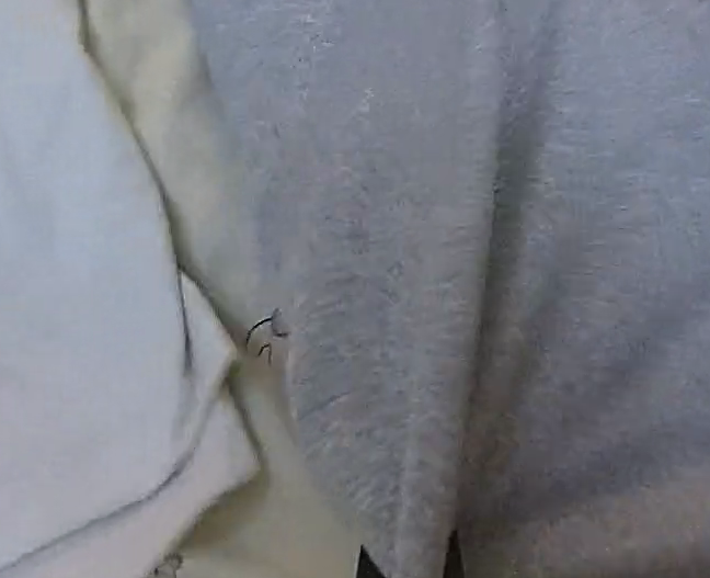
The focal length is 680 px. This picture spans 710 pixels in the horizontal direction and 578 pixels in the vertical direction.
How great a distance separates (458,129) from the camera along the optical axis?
16.8cm

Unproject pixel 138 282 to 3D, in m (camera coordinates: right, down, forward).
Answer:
(-0.051, -0.002, 0.155)

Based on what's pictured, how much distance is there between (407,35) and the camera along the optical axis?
0.611 feet

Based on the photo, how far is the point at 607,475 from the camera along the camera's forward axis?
14.3cm

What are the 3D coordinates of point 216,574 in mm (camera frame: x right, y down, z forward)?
(-31, 62, 137)

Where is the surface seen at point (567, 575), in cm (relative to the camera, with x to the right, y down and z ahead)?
(4.6, 6.2, 13.3)

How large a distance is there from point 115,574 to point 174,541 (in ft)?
0.053

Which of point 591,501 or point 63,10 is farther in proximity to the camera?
point 63,10

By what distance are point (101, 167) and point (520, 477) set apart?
128 mm

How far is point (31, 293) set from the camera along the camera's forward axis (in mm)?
154

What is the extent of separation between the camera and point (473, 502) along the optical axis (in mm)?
132

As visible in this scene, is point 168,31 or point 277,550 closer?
point 277,550

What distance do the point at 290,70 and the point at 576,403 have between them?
0.118m

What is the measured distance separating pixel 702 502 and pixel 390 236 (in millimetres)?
98

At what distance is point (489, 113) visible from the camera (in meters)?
0.171

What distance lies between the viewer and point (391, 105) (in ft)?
0.573

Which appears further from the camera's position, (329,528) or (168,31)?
(168,31)

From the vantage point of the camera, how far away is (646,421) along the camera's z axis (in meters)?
0.146

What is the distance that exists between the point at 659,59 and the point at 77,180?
0.171 m

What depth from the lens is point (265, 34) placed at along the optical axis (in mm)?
193

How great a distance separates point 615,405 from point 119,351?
116mm
